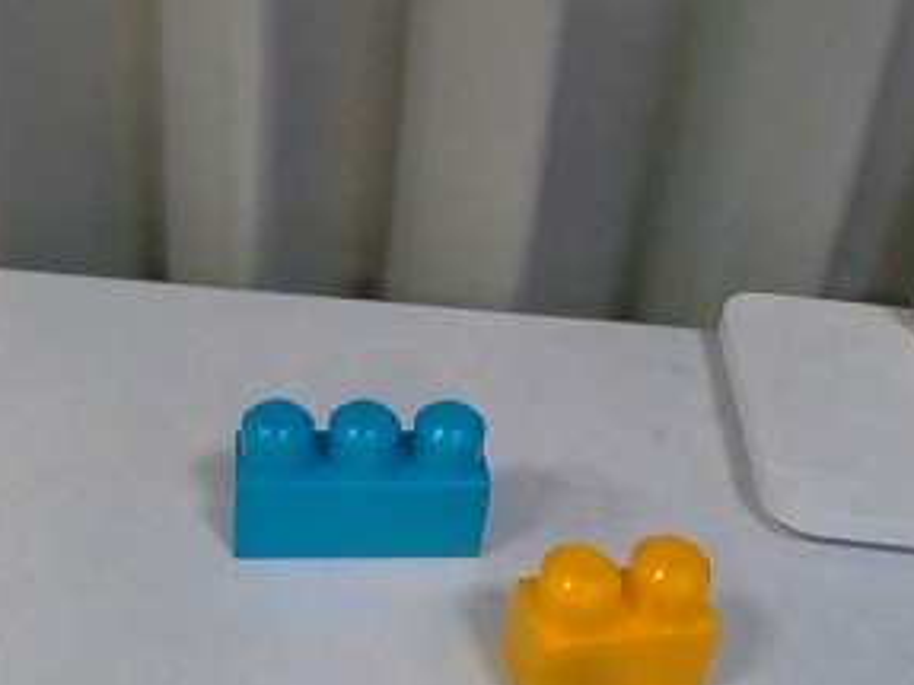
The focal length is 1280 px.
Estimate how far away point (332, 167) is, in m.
0.713
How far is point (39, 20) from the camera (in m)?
0.658
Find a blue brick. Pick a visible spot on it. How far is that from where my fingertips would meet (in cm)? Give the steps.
Where the fingertips would meet: at (468, 552), depth ≈ 10.2 cm
Blue brick: at (364, 485), depth ≈ 47.9 cm
Forward = object depth - fingertip depth = 47.9 - 10.2 = 37.7 cm
Right of the fingertips ≈ -0.1 cm
Down from the fingertips ≈ 4.3 cm
Straight-line distance = √(forward² + right² + down²) = √(37.7² + (-0.1)² + 4.3²) = 37.9 cm
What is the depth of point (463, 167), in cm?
66.9
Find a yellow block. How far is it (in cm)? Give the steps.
Location: (600, 635)
Edge pixels: (505, 638), (714, 612)
Span in the image = √((714 - 505)² + (638 - 612)²) = 211 px
Actual span ≈ 7.1 cm
Depth = focal length × actual span / span in the image = 1280 × 7.1 / 211 = 43.1 cm
